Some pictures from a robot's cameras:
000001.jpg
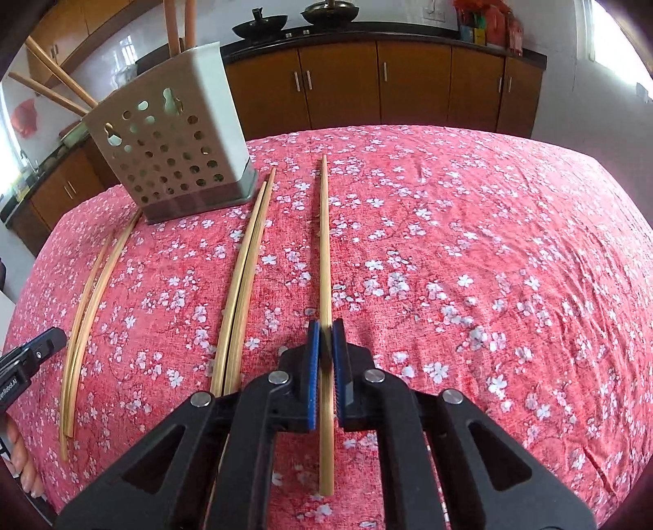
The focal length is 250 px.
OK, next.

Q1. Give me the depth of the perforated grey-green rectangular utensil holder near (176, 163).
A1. 17.2 centimeters.

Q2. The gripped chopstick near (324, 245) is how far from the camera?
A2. Approximately 16.5 centimeters.

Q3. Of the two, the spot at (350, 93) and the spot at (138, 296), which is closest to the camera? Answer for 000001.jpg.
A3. The spot at (138, 296) is nearer.

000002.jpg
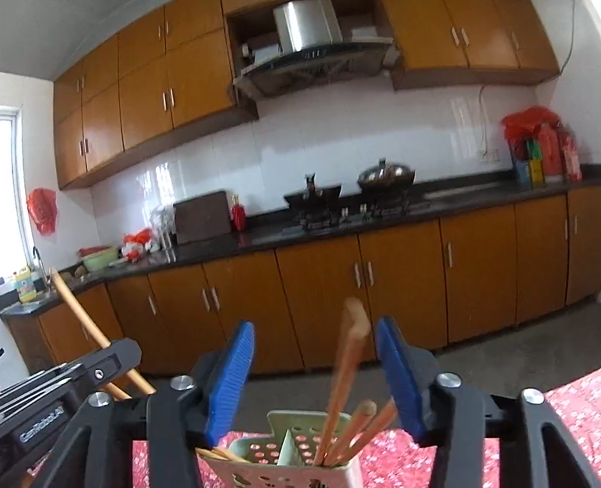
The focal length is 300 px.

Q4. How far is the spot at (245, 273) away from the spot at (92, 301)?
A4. I'd say 99.8 centimeters.

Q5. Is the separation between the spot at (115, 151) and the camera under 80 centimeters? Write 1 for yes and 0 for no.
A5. 0

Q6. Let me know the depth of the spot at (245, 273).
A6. About 138.4 centimeters.

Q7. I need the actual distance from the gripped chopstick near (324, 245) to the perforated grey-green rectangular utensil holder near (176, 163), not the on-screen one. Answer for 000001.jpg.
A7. Around 14.4 centimeters, point to point.

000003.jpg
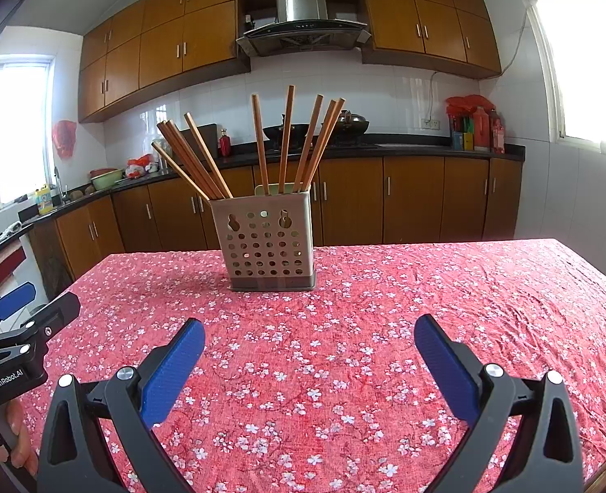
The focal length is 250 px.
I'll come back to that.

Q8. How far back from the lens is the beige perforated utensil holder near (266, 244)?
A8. Roughly 33.6 centimeters from the viewpoint.

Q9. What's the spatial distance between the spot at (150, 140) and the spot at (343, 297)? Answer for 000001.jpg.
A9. I'd say 19.3 centimeters.

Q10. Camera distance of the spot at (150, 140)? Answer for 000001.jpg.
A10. Depth: 14.8 centimeters.

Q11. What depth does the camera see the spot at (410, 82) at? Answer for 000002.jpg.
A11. I'd say 147.3 centimeters.

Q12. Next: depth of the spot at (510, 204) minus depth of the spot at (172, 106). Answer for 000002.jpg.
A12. I'd say -33.8 centimeters.

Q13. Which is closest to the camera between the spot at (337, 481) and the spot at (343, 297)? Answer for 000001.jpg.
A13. The spot at (337, 481) is in front.

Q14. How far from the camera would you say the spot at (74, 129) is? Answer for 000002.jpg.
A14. About 159.9 centimeters.

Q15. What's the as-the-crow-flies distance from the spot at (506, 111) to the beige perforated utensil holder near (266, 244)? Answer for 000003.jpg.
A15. Just about 217.8 centimeters.

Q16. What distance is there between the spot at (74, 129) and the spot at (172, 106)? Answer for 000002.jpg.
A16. Estimated: 95.0 centimeters.

